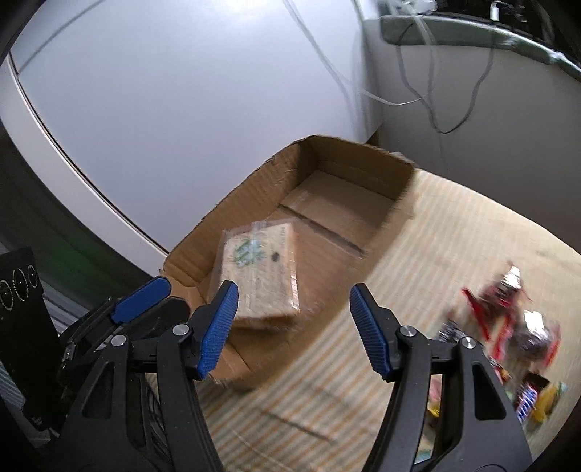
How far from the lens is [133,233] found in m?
0.23

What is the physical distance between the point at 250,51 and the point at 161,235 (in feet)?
0.97

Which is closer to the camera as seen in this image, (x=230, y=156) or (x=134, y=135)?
(x=134, y=135)

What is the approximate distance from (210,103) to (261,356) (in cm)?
30.6

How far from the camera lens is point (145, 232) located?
25.2cm

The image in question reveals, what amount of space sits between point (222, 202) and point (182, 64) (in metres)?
0.19

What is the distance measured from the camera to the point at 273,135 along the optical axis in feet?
1.14

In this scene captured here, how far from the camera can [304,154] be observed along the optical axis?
0.30 metres

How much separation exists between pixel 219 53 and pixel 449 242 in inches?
14.30

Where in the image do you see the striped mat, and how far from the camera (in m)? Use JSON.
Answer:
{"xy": [326, 399], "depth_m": 0.148}

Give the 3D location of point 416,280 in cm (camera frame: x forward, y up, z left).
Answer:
(18.6, -4.9, -11.8)

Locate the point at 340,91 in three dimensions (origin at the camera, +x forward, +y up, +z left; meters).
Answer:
(0.408, 0.295, -0.103)

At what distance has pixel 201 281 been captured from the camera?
27.2cm

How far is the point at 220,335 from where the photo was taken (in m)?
0.08

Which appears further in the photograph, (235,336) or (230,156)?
(230,156)

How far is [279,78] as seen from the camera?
30.2cm

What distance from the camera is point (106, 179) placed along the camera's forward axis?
190mm

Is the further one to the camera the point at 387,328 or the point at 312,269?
the point at 312,269
